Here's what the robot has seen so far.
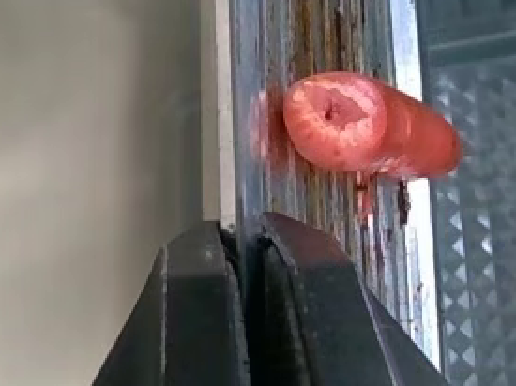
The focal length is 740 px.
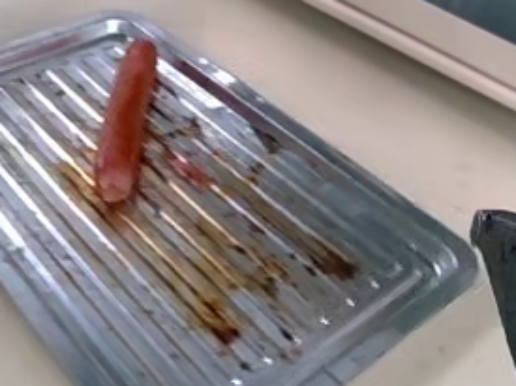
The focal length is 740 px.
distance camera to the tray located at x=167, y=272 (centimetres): 26
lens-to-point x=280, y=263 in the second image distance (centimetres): 27
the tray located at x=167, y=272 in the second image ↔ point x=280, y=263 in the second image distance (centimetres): 4
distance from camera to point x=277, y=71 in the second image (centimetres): 37
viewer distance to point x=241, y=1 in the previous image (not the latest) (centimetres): 11
